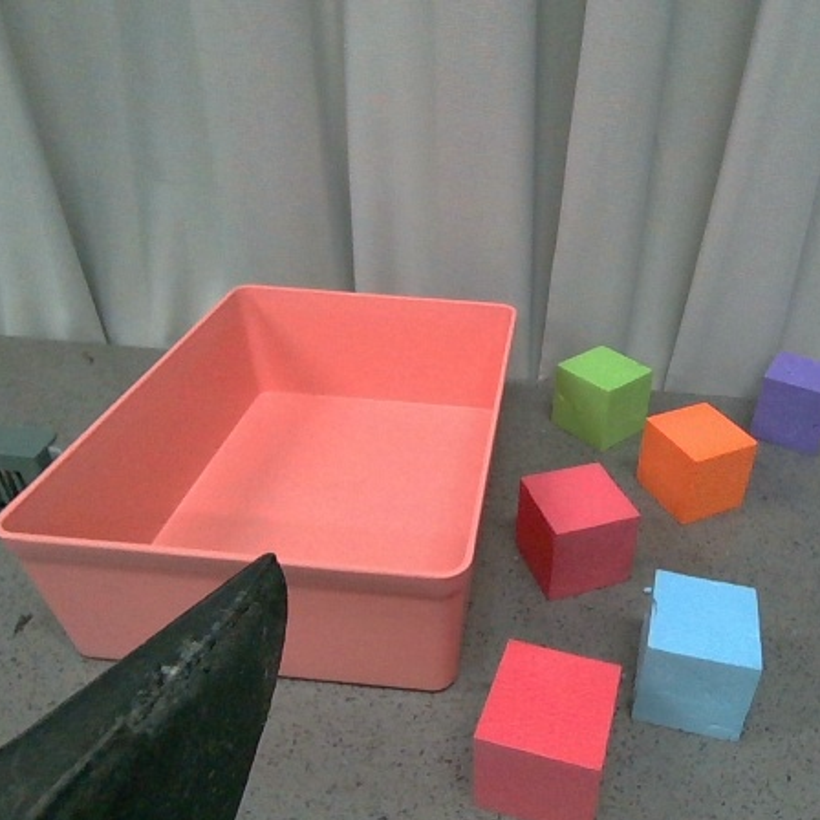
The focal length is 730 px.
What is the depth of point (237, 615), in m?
0.08
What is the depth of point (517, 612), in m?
0.48
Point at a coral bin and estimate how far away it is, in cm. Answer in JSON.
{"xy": [313, 429], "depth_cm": 63.8}
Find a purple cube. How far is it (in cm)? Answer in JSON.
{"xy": [802, 385], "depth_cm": 63.0}
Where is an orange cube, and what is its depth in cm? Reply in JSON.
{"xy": [696, 462], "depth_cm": 52.8}
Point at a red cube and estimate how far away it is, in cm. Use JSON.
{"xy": [542, 733], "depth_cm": 33.7}
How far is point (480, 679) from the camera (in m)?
0.43
